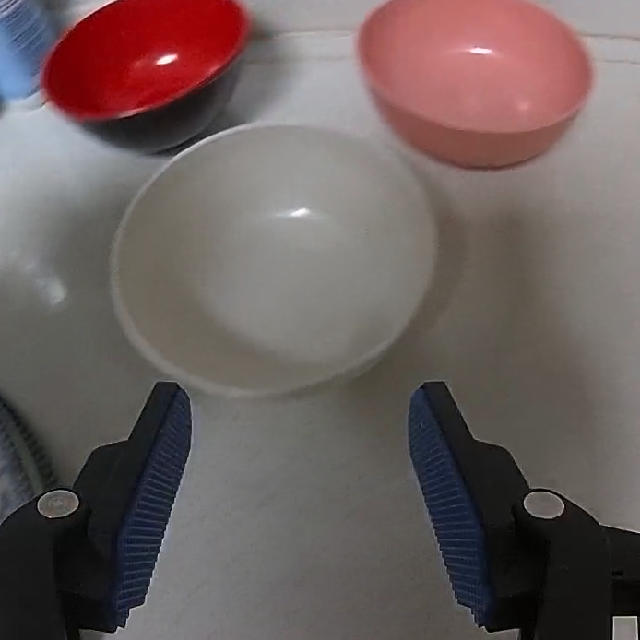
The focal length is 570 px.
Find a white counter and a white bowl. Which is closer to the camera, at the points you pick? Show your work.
White counter: at (612, 347), depth ~ 22.2 cm
White bowl: at (278, 254), depth ~ 26.6 cm
Compare the depths: 22.2 < 26.6
Closer: white counter
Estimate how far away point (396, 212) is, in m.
0.23
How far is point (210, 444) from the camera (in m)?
0.22
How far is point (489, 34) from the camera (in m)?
0.30
